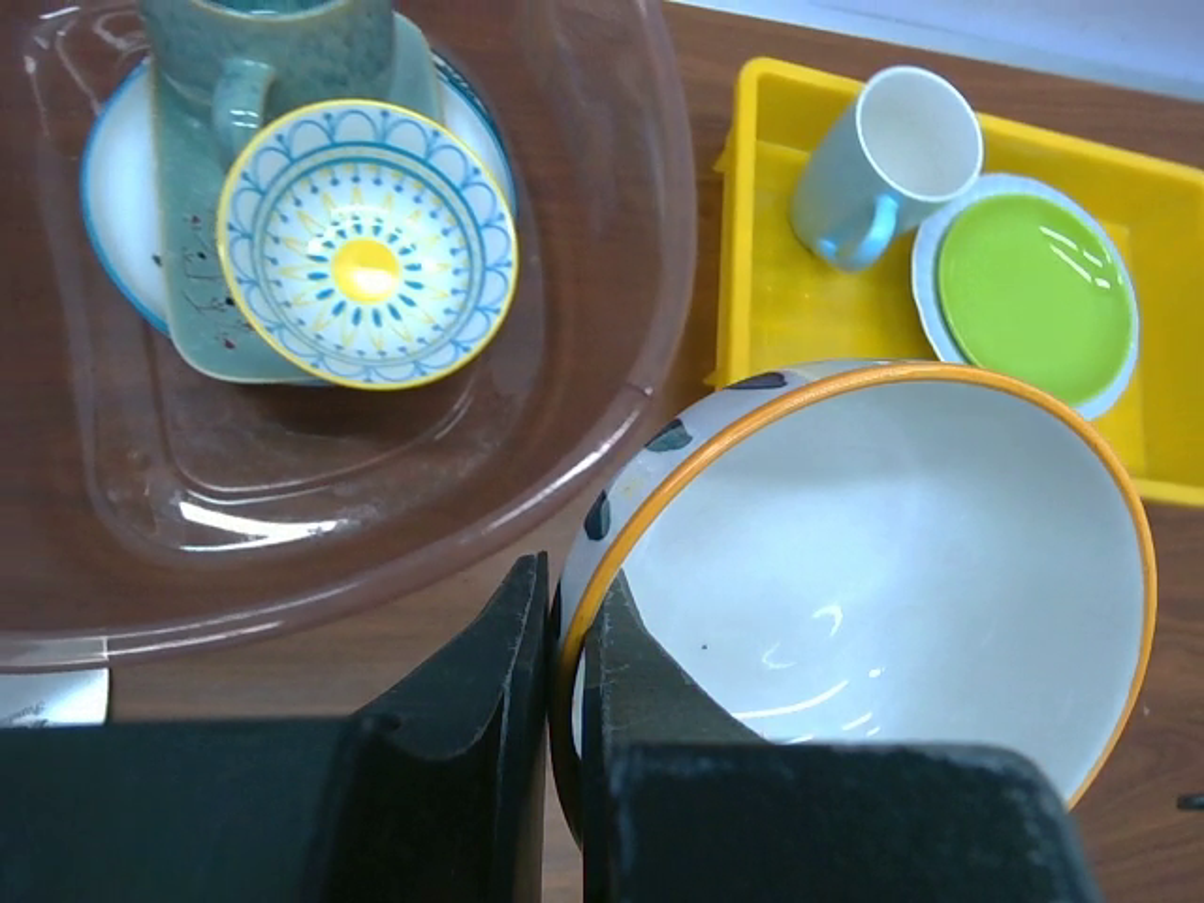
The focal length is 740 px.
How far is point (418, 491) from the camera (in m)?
0.411
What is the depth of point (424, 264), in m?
0.356
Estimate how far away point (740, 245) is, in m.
0.419
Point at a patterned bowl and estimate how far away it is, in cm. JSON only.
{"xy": [369, 249], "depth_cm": 34.6}
